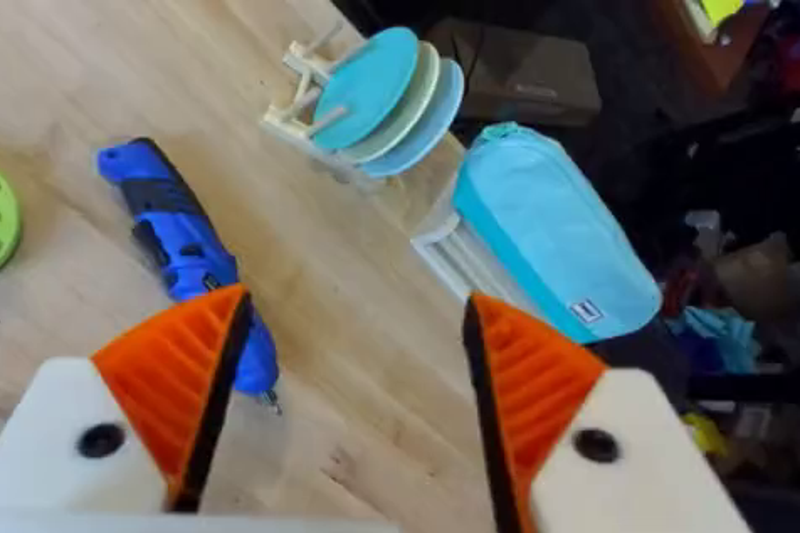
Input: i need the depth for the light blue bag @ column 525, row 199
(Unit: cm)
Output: 52.3 cm
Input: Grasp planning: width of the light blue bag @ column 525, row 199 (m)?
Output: 0.098 m
